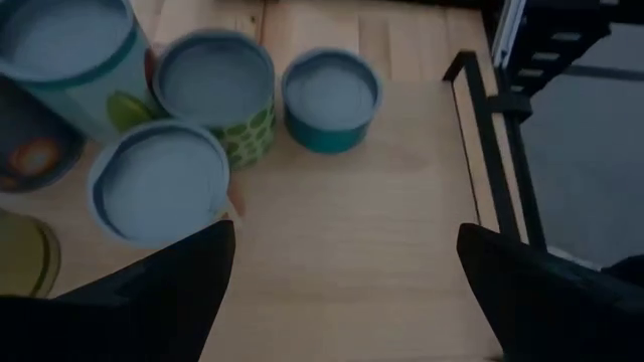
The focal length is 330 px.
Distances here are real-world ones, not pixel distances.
distance from pixel (158, 105) to pixel (386, 213) is roughly 15 centimetres
From the lens, pixel (415, 54) is about 46 centimetres away.
Pixel (532, 272) has a depth from the camera of 8 centimetres.
